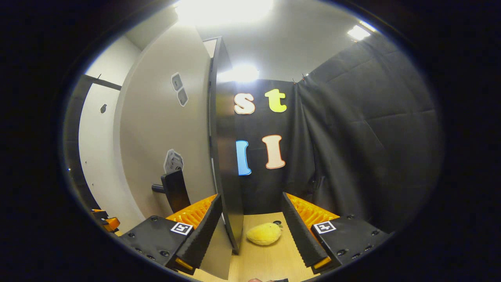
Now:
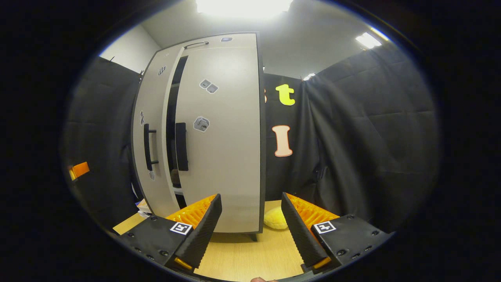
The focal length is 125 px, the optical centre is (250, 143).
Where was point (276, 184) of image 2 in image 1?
[268, 197]
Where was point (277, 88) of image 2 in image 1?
[266, 94]
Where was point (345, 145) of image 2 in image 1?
[342, 154]
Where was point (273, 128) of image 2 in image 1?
[263, 139]
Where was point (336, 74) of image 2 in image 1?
[328, 73]
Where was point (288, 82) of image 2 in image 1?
[278, 87]
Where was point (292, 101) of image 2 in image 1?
[284, 107]
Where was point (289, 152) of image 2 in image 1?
[282, 163]
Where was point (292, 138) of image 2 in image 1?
[285, 147]
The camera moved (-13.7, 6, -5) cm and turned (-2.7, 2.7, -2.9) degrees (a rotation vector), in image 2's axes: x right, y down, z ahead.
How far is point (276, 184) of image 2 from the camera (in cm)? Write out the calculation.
In image 1: (268, 197)
Lens distortion: too large to triangulate
Depth ≈ 102.2 cm
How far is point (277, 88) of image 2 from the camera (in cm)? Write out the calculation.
In image 1: (266, 94)
Lens distortion: too large to triangulate
Depth ≈ 111.2 cm
